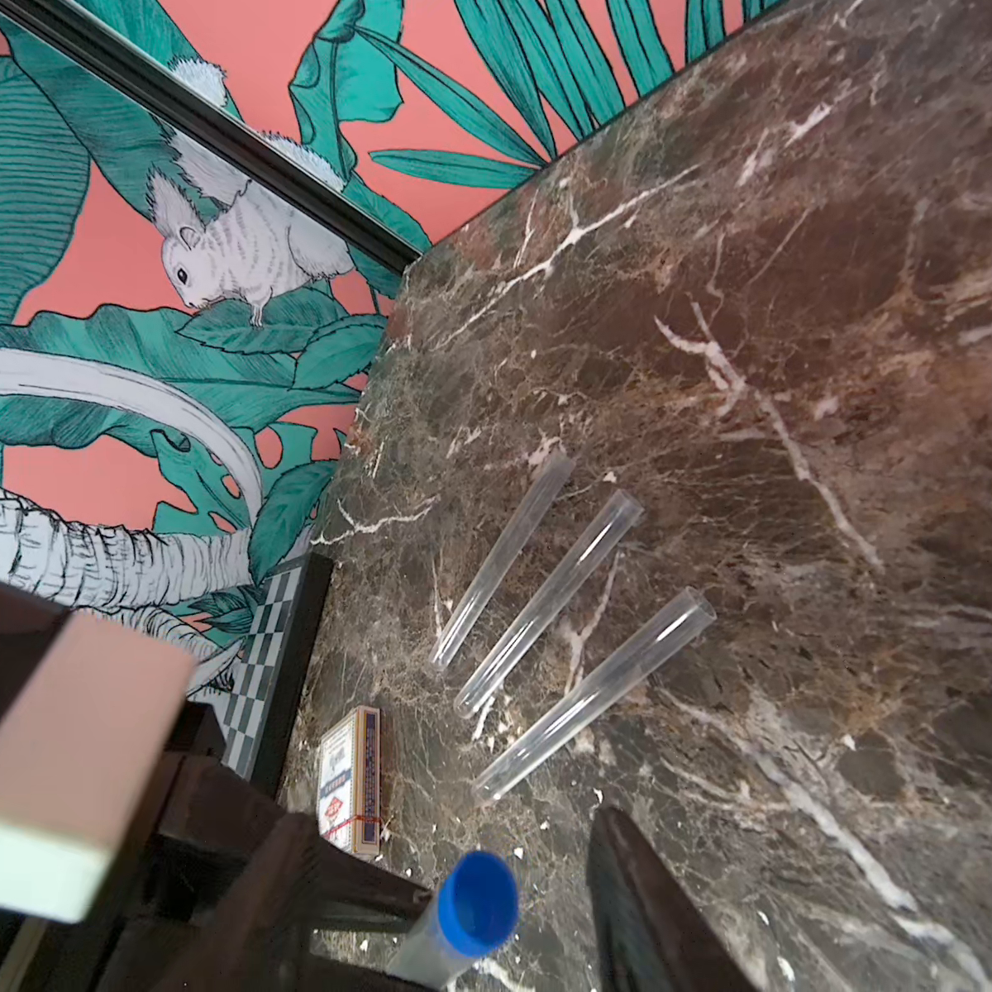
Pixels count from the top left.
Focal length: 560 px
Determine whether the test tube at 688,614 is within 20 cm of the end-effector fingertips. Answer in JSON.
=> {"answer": true}
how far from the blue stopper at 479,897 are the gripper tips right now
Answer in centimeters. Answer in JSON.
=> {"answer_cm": 1.2}
